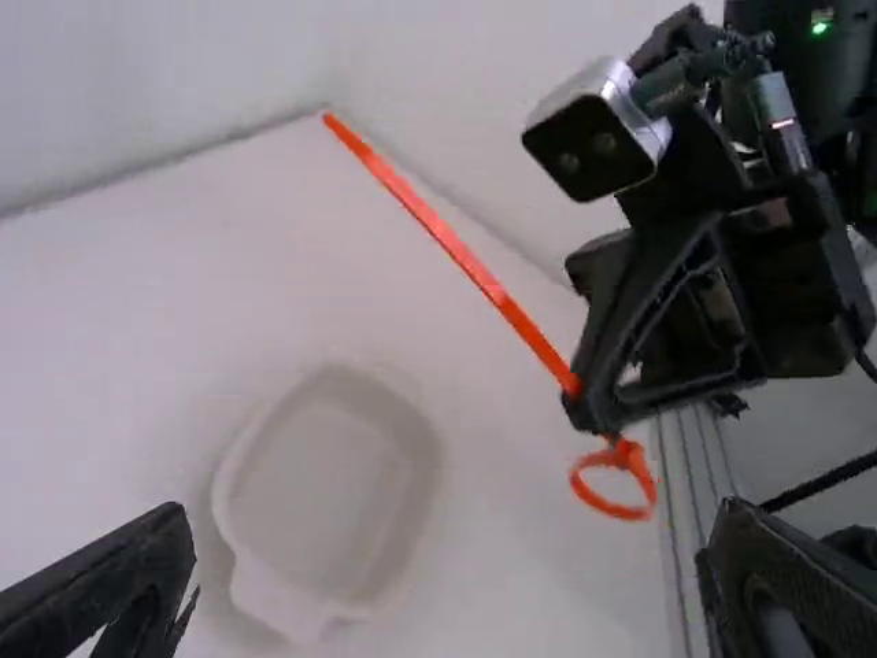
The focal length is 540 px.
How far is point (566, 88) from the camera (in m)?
0.198
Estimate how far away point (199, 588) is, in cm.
30.8
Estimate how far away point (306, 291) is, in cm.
54.3
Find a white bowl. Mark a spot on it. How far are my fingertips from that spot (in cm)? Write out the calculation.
Where the fingertips would meet: at (452, 528), depth ~ 9.5 cm
White bowl: at (330, 495), depth ~ 39.7 cm
Forward = object depth - fingertip depth = 39.7 - 9.5 = 30.2 cm
Right of the fingertips ~ -8.9 cm
Down from the fingertips ~ 8.5 cm
Straight-line distance = sqrt(forward**2 + right**2 + down**2) = sqrt(30.2**2 + (-8.9)**2 + 8.5**2) = 32.6 cm
